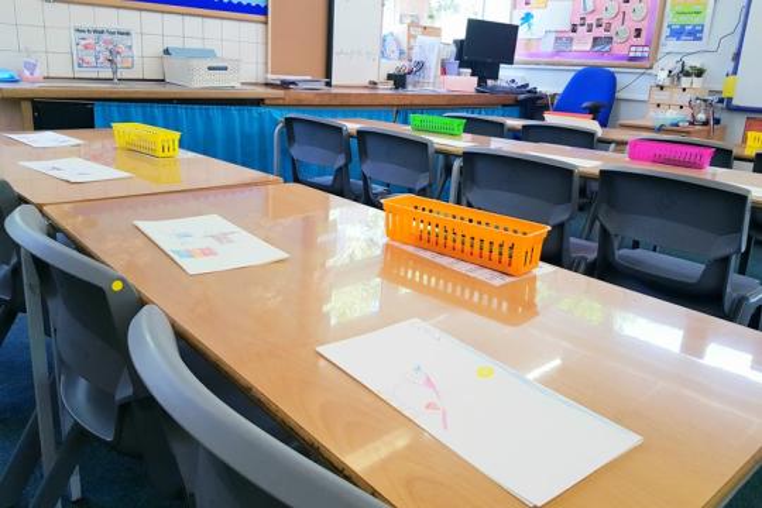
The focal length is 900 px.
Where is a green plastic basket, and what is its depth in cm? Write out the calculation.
Pixel: (438, 124)
Endpoints: (411, 122), (464, 126)
Size in the image = √((464 - 411)² + (126 - 122)²) = 53 px
Actual size ≈ 22.7 cm
Depth = focal length · actual size / size in the image = 900 · 22.7 / 53 = 385.5 cm
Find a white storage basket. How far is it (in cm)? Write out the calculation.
Pixel: (202, 72)
Endpoints: (164, 69), (240, 74)
Size in the image = √((240 - 164)² + (74 - 69)²) = 76 px
Actual size ≈ 34.9 cm
Depth = focal length · actual size / size in the image = 900 · 34.9 / 76 = 413.3 cm
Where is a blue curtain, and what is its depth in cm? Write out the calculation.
Pixel: (247, 127)
Endpoints: (95, 119), (514, 115)
Size in the image = √((514 - 95)² + (119 - 115)²) = 419 px
Actual size ≈ 192.1 cm
Depth = focal length · actual size / size in the image = 900 · 192.1 / 419 = 412.6 cm
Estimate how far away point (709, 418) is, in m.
1.84
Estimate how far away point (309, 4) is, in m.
4.68
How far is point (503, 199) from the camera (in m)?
2.96
